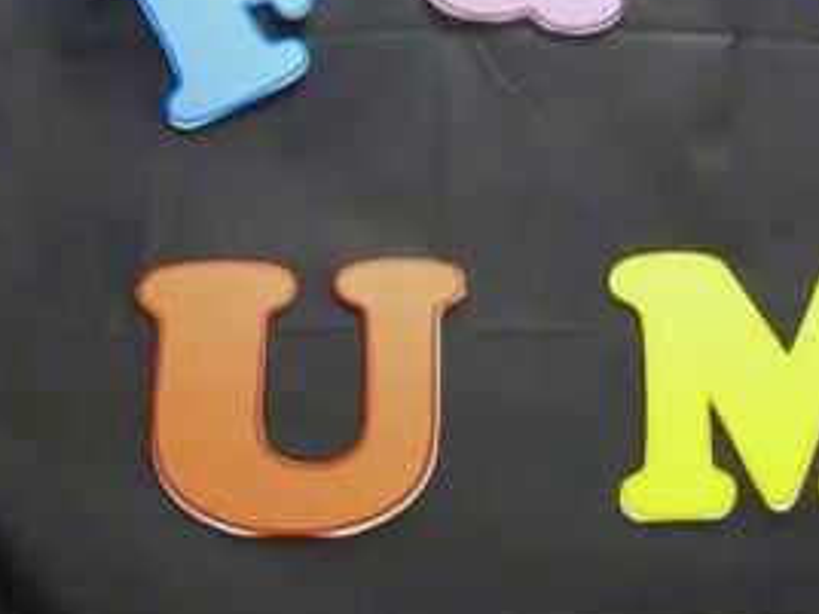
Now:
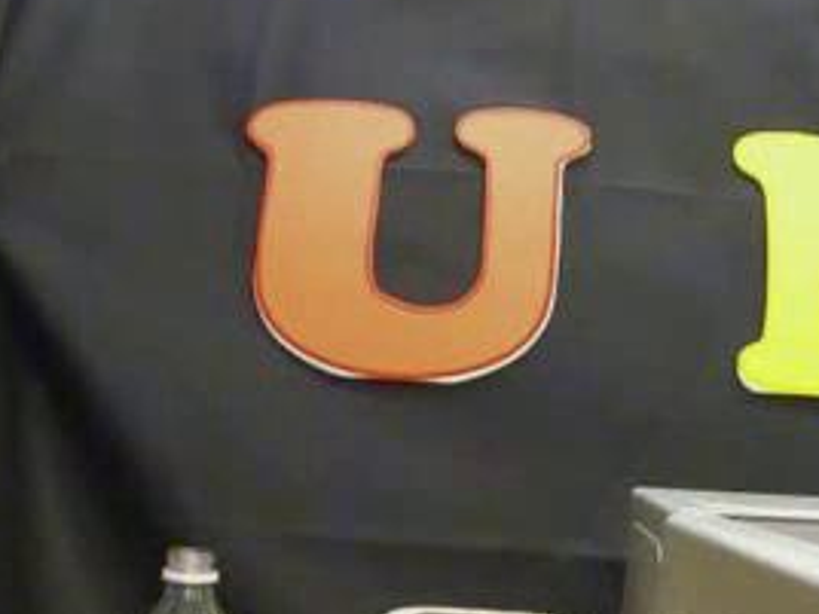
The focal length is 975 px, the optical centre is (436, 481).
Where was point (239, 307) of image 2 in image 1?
[143, 471]
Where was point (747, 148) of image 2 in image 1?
[622, 273]
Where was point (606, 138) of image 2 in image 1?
[480, 281]
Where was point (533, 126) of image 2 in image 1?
[408, 275]
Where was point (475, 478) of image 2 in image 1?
out of view
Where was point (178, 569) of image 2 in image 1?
out of view
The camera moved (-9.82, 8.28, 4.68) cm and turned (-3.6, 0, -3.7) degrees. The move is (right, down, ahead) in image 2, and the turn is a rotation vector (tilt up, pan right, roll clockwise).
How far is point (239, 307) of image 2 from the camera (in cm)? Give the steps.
In image 1: (143, 471)
Lens distortion: too large to triangulate
Depth ≈ 79.3 cm
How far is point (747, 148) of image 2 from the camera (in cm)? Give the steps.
In image 1: (622, 273)
Lens distortion: too large to triangulate
Depth ≈ 83.4 cm
